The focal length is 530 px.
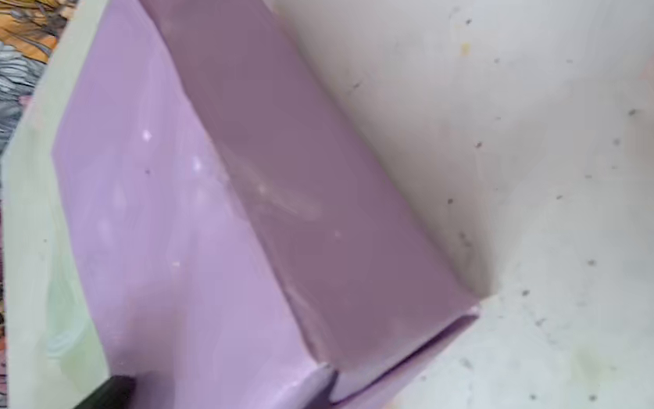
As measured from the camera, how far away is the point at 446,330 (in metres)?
0.178

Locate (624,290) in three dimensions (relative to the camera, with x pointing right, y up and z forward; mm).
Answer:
(90, -25, 149)

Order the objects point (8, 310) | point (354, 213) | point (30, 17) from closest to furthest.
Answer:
point (354, 213), point (30, 17), point (8, 310)

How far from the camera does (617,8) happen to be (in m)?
0.154

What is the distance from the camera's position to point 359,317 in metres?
0.150

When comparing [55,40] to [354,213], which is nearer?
[354,213]

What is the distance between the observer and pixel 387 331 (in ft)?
0.498

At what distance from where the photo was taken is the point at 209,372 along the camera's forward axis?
0.543 feet

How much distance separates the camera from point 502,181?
18.3 centimetres

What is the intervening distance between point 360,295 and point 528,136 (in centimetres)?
7.9

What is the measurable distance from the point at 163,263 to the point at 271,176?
0.197 ft

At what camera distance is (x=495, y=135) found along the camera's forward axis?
18.5 centimetres

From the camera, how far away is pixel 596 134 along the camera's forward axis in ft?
0.516

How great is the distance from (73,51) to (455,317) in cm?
53.5

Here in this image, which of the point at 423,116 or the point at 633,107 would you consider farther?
the point at 423,116

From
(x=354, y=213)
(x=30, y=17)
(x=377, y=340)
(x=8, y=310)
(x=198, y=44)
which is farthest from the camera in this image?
(x=8, y=310)

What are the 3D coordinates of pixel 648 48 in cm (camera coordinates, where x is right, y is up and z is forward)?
(9.6, 4.3, 14.7)

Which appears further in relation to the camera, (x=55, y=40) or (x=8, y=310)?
(x=8, y=310)

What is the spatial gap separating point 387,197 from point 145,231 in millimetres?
99

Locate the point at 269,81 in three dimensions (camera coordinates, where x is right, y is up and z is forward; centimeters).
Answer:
(-2.1, 4.6, 21.4)

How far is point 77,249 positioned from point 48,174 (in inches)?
15.63

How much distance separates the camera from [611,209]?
0.153m

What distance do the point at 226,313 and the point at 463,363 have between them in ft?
0.296
